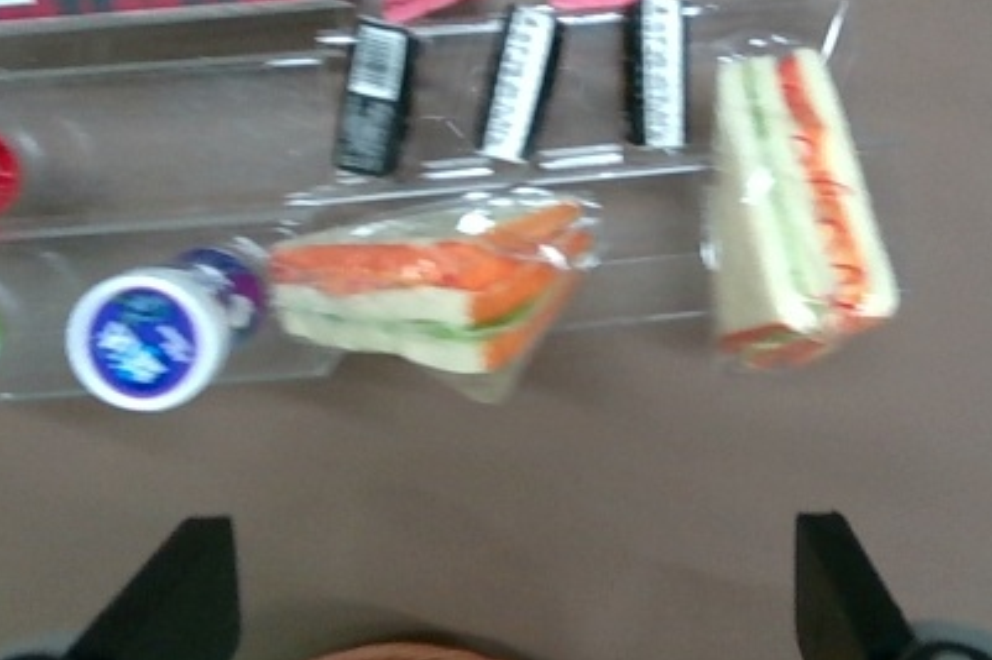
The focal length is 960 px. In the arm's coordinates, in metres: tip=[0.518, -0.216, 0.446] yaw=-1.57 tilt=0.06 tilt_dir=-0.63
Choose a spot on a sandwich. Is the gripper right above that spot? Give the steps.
Sandwich: at (797, 208)
Where the gripper would land: (543, 279)
Offset right in the picture ≈ 0.104 m
Offset up in the picture ≈ 0.028 m
Picture right, in the arm's axes = (cos(yaw), sin(yaw)) = (cos(-1.57), sin(-1.57)) = (0.001, -1.000)
Picture up, in the arm's axes = (-sin(yaw), cos(yaw)) = (1.000, 0.001)
Move = offset right × picture right + offset up × picture up = 0.104 × (0.001, -1.000) + 0.028 × (1.000, 0.001) = (0.028, -0.104) m
New position = tip + move = (0.518, -0.216) + (0.028, -0.104) = (0.546, -0.320) m
Length of the move = √(0.028² + (-0.104)²) = 0.108 m
Lined up (within 0.02 m)? 0.108 ≥ 0.02, so no
